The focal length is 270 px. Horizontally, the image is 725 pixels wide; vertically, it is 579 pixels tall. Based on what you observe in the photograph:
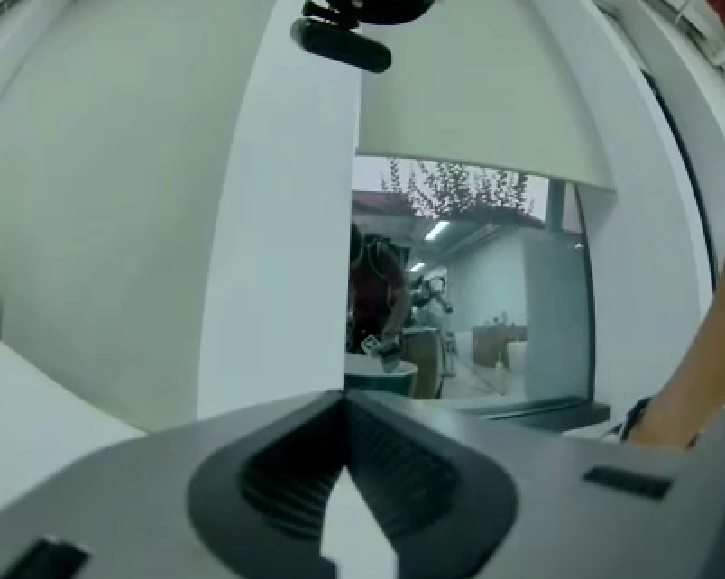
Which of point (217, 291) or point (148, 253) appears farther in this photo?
point (148, 253)

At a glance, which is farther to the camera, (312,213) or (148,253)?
(148,253)

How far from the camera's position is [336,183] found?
391 millimetres

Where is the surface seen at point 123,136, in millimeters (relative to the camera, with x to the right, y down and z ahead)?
(-635, -393, 503)

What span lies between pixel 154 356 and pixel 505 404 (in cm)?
98.2

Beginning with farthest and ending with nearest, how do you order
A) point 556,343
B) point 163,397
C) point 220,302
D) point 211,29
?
point 556,343 → point 211,29 → point 163,397 → point 220,302

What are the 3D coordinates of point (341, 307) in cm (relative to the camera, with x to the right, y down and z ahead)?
(-2.8, 2.5, 37.1)

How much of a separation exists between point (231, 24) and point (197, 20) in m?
0.155

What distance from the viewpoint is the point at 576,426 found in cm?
65.6

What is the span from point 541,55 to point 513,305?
934 mm

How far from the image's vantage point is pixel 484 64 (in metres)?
0.650

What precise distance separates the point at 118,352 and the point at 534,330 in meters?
1.162

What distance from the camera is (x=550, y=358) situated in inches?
33.19

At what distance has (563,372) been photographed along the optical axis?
32.98 inches

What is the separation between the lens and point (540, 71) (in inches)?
26.64

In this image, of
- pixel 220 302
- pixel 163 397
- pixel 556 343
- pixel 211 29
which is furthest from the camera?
pixel 556 343

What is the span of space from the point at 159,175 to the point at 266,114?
1.090 feet

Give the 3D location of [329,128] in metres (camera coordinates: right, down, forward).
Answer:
(-0.053, -0.265, 0.401)

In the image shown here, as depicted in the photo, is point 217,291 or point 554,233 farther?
point 554,233

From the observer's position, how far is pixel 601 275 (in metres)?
0.748

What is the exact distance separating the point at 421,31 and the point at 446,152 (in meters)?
0.502

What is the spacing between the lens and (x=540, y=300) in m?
0.861

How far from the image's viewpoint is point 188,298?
1.547 ft
